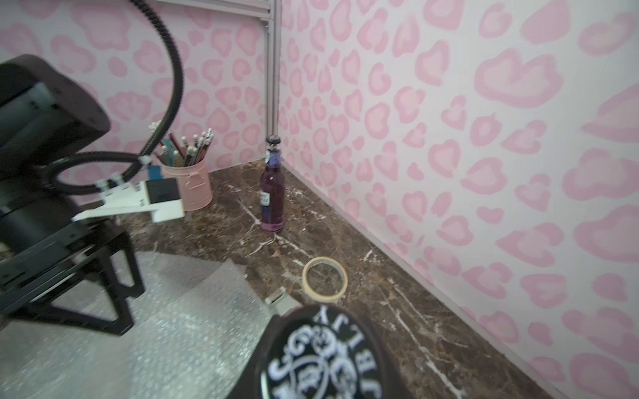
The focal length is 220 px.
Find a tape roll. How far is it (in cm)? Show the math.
Location: (322, 259)
Edge pixels: (302, 279), (347, 279)
Span in pixels = 347 - 302 = 45 px
Actual span: about 9.2 cm
Depth = focal length * actual span / span in pixels = 220 * 9.2 / 45 = 45.0 cm
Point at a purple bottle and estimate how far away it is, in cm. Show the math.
Location: (271, 180)
Edge pixels: (260, 183), (284, 184)
Span in pixels = sqrt((284 - 260)^2 + (184 - 183)^2) = 24 px
Actual span: about 5.0 cm
Depth = focal length * actual span / span in pixels = 220 * 5.0 / 24 = 45.8 cm
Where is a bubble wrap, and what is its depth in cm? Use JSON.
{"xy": [183, 353], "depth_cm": 32.6}
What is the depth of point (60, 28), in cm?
42.6
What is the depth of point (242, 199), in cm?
60.5
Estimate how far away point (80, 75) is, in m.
0.470
